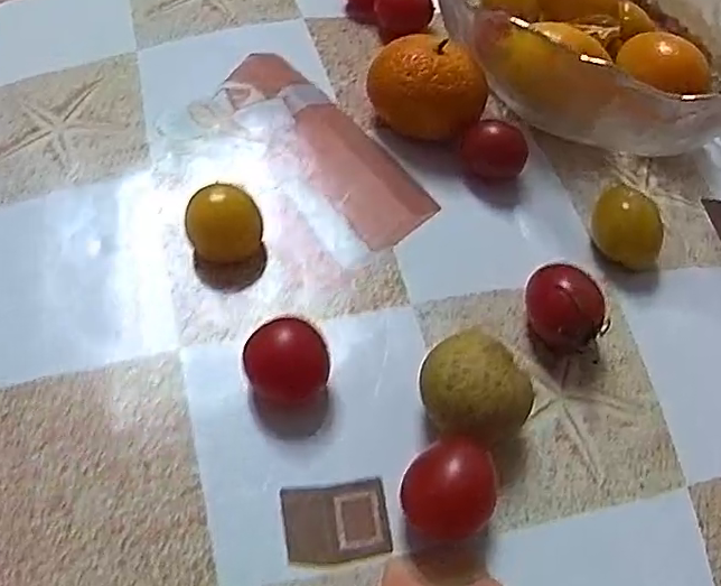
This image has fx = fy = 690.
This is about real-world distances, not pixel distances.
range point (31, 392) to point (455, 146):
0.151 metres
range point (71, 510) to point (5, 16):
0.227 metres
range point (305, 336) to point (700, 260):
0.137 metres
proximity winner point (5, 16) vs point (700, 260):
point (700, 260)
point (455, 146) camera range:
0.225 metres
